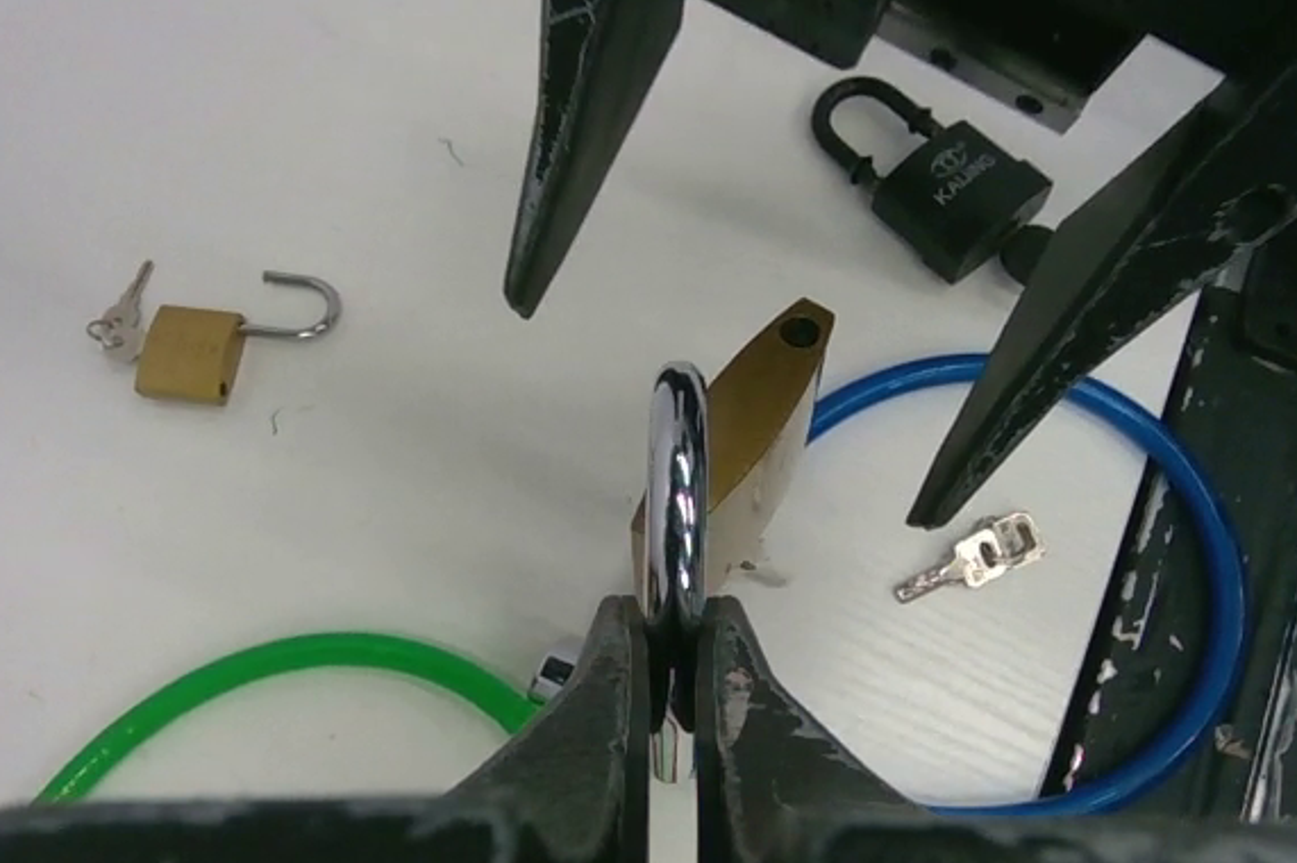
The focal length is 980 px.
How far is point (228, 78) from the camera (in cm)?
41.9
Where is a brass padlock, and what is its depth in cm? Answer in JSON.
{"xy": [185, 357], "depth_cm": 36.2}
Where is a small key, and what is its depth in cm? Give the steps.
Location: (1000, 546)
Edges: (894, 594), (1033, 528)
Span in pixels = sqrt((1033 - 894)**2 + (594 - 528)**2) = 154 px
Physical span ~ 5.8 cm
Depth = focal length * physical span / span in pixels = 980 * 5.8 / 154 = 36.9 cm
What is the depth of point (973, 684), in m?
0.345
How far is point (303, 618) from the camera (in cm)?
34.4
